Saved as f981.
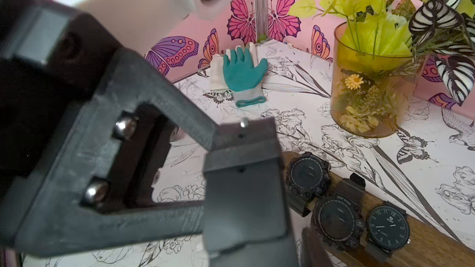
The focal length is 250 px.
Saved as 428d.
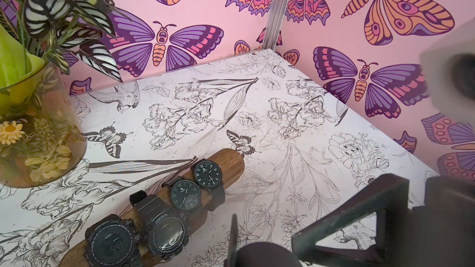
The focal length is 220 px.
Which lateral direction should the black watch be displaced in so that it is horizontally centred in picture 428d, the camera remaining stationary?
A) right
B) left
A) right
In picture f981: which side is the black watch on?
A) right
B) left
A) right
